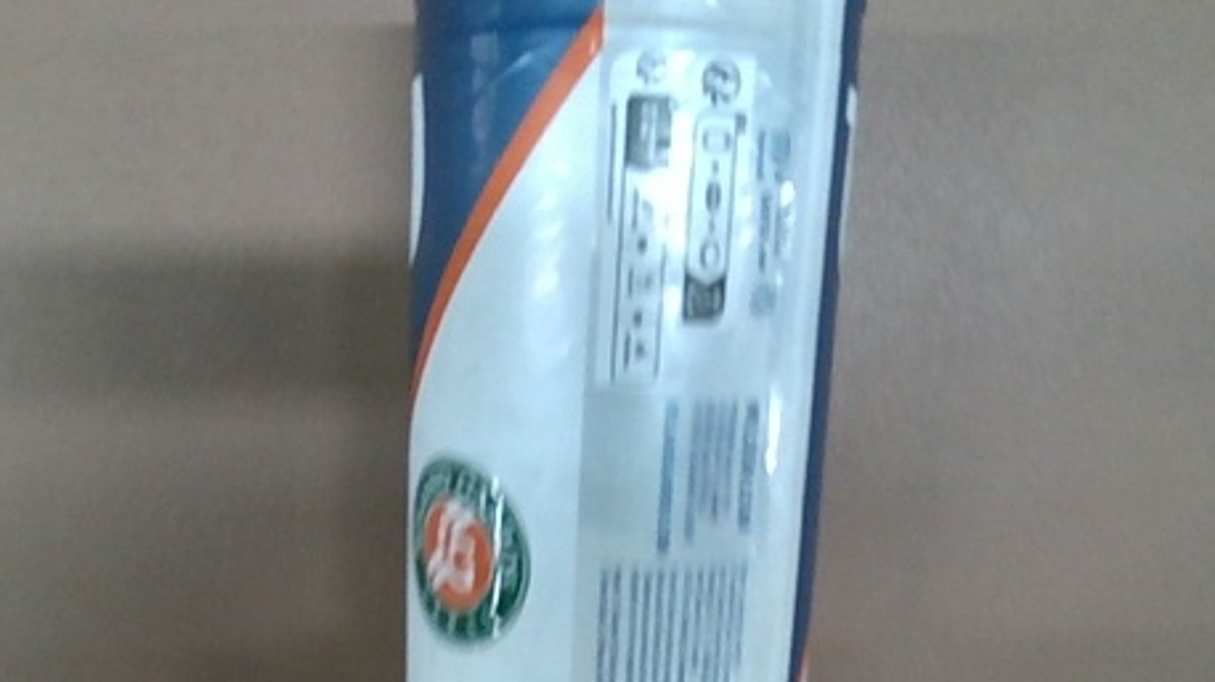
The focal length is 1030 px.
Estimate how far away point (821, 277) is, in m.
0.158
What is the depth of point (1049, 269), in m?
0.219
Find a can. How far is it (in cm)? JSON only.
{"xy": [622, 513], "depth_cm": 15.1}
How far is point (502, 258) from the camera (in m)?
0.148
